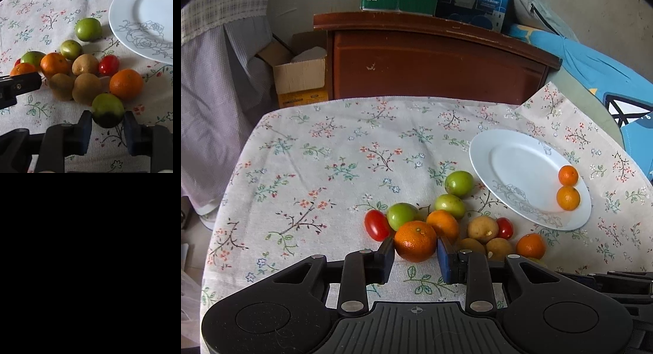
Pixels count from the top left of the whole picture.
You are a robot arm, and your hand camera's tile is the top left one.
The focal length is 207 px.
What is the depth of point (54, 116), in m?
0.204
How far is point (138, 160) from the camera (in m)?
0.152
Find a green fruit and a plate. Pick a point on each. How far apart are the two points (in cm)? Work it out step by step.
Green fruit: at (107, 113), depth ≈ 13.9 cm
Plate: at (165, 5), depth ≈ 25.7 cm
Difference across the image ≈ 13.6 cm
Depth difference = 25.7 - 13.9 = 11.8 cm
Total distance = √(difference across the image² + depth difference²) = √(13.6² + 11.8²) = 18.0 cm
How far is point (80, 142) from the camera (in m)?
0.093
